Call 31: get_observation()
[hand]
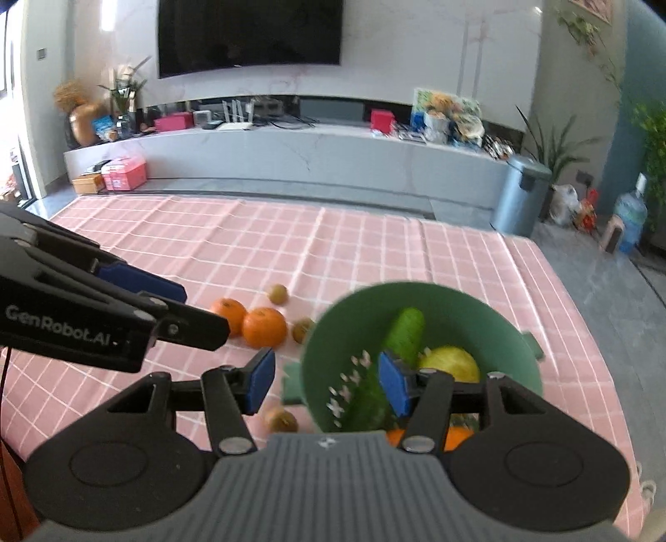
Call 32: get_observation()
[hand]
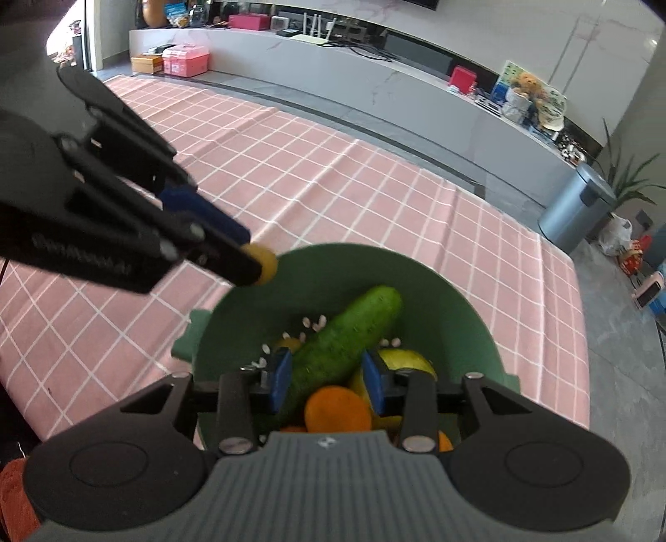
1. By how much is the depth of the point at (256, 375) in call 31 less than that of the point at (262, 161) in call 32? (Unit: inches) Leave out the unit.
11.2
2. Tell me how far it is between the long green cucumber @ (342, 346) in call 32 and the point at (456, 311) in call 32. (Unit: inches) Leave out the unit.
3.6
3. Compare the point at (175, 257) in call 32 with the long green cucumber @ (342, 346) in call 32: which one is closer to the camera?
point at (175, 257) in call 32
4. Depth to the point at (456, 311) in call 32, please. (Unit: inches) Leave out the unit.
8.5
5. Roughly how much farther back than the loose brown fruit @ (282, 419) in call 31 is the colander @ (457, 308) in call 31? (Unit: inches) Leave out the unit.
1.9
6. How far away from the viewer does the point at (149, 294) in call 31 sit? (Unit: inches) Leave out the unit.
4.8
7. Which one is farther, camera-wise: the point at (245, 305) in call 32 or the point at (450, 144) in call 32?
point at (450, 144) in call 32
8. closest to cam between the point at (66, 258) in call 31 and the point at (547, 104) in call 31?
point at (66, 258) in call 31
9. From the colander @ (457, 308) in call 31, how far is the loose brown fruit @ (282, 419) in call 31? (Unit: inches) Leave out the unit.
7.4
